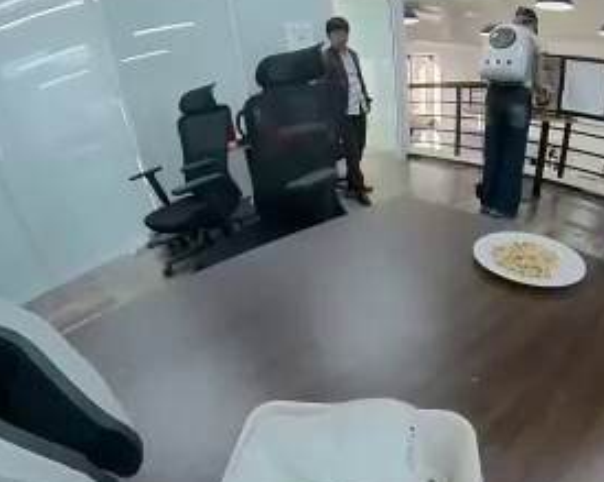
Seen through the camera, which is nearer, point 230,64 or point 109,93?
point 109,93

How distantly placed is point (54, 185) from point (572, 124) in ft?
15.009

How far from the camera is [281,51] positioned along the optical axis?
10.823 feet

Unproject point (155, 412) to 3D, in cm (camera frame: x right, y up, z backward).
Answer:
(-14.0, -15.0, -26.9)

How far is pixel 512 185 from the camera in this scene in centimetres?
210.6

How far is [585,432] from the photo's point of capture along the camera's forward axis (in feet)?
0.549

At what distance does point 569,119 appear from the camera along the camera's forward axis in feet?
6.943

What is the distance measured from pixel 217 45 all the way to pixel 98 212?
5.930ft

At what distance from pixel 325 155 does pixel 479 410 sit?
1.269 m

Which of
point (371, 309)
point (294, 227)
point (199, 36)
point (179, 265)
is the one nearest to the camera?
point (371, 309)

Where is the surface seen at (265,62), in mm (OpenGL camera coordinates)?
(-166, 782, -1451)

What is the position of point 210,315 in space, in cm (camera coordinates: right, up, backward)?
(-11.4, -8.9, -40.1)

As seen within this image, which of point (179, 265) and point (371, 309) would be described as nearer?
point (371, 309)

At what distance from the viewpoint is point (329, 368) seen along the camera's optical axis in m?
0.284

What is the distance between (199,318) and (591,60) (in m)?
2.873

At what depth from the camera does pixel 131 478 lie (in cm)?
20.8

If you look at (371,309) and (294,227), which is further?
(294,227)

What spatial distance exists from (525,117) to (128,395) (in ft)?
8.003

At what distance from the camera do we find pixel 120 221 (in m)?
2.916

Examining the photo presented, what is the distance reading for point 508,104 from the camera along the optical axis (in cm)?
188.7

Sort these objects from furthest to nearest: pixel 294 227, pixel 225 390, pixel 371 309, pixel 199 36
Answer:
pixel 199 36, pixel 294 227, pixel 371 309, pixel 225 390

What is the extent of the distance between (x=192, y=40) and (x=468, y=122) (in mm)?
3041

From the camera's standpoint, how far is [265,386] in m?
0.278
